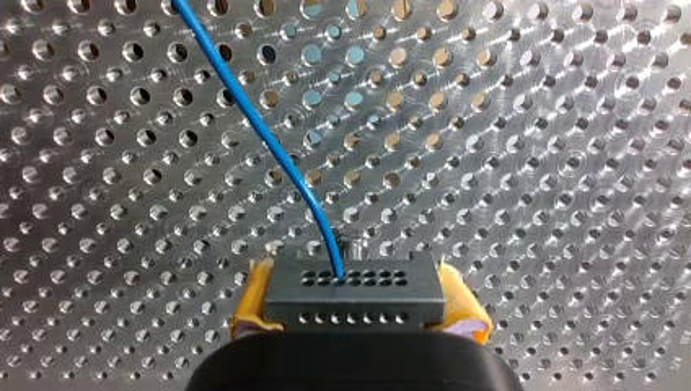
> What depth does the camera see the spot at pixel (140, 287) at?
10.9in
> I need to know which is nearer the camera, the spot at pixel (621, 339) or the spot at pixel (82, 201).
the spot at pixel (82, 201)
> Let me know the depth of the spot at pixel (623, 193).
10.1in
> Determine the distance from the spot at pixel (140, 287) to the spot at pixel (228, 259).
2.1in
